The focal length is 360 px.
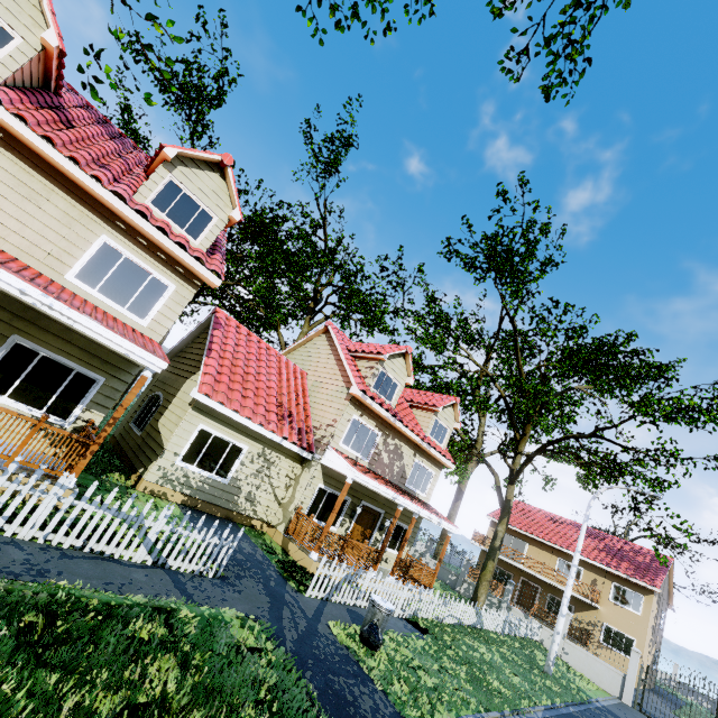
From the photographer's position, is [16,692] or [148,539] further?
[148,539]

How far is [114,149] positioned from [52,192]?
3.14 metres

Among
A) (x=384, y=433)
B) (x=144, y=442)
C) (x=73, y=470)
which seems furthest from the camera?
(x=384, y=433)

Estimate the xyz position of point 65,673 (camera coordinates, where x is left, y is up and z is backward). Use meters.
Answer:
(3.07, -3.30, -3.76)

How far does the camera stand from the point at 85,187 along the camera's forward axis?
332 inches

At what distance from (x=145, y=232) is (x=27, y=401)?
4.81m

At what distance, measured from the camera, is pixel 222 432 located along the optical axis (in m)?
12.2

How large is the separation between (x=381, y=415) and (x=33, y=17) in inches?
588

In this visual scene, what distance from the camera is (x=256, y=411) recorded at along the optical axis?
503 inches

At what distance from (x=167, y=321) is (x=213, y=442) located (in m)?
4.39

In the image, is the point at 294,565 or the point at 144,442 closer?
the point at 294,565

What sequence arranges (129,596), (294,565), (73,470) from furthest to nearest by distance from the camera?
(294,565) → (73,470) → (129,596)

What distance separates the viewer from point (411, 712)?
22.3 feet

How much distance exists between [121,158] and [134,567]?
1057 centimetres

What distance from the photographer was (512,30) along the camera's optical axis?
599 centimetres

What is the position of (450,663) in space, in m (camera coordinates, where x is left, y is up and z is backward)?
(-2.61, -8.69, -10.24)

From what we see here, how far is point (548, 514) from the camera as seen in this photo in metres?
37.4

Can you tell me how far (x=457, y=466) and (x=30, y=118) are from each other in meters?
22.1

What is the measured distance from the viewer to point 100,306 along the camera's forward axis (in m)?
8.95

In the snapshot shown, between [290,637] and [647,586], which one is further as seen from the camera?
[647,586]

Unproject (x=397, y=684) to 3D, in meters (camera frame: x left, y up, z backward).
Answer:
(-0.80, -6.71, -7.39)

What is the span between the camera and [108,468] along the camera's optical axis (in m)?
11.5

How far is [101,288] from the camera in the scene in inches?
354
